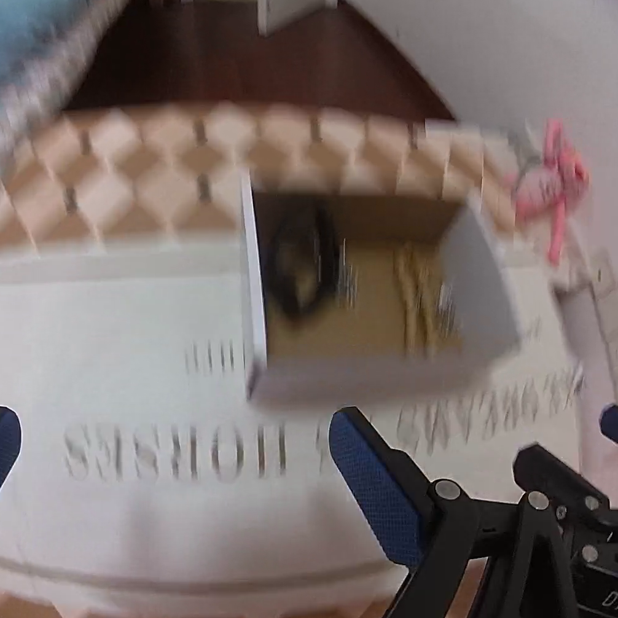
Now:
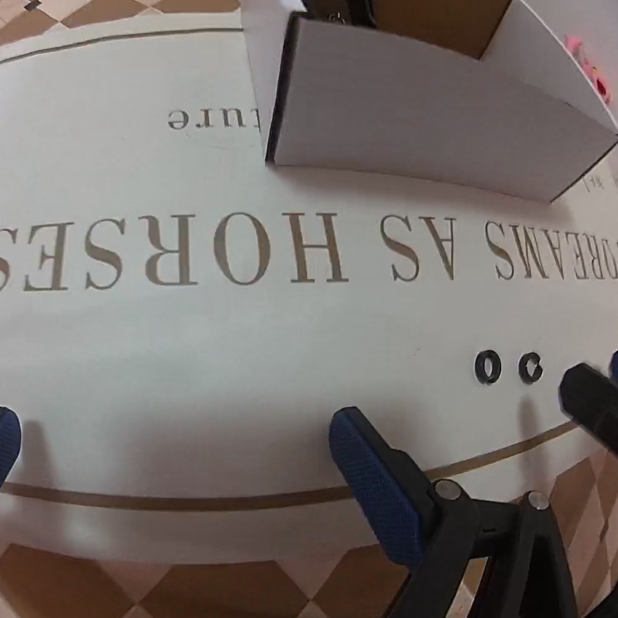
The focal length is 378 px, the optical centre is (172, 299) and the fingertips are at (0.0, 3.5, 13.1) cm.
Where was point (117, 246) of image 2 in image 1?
[153, 449]
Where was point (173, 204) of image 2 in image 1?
[186, 420]
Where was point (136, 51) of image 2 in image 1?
[160, 285]
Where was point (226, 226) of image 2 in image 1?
[219, 440]
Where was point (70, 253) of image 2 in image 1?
[125, 450]
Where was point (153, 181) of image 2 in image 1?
[174, 404]
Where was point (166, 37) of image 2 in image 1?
[182, 272]
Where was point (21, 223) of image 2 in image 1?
[89, 420]
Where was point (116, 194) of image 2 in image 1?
[151, 409]
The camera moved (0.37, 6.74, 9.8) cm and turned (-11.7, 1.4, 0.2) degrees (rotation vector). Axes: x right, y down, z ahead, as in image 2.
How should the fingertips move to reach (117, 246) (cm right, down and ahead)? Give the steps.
Match in image 1: (153, 449)
Lens distortion: too large to triangulate
Depth ≈ 13.7 cm
Right of the camera = (x - centre x) × depth / focal length = (117 - 172) × 13.7 / 378 = -2.0 cm
Down from the camera = (y - centre y) × depth / focal length = (246 - 299) × 13.7 / 378 = -1.9 cm
From the fingertips = (right, down, depth) - fingertips = (-2.0, -1.9, 13.7) - (0.0, 3.5, 13.1) = (-2.0, -5.4, 0.6) cm
Would the fingertips close on that exact spot? no
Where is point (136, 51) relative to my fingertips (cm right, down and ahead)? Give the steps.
Match in image 1: (160, 285)
Lens distortion: too large to triangulate
Depth ≈ 17.1 cm
Right of the camera ≈ -1.9 cm
Down from the camera ≈ -13.4 cm
From the fingertips = (right, down, depth) - fingertips = (-1.9, -13.4, 17.1) - (0.0, 3.5, 13.1) = (-1.9, -16.9, 4.0) cm
Would the fingertips close on that exact spot? no
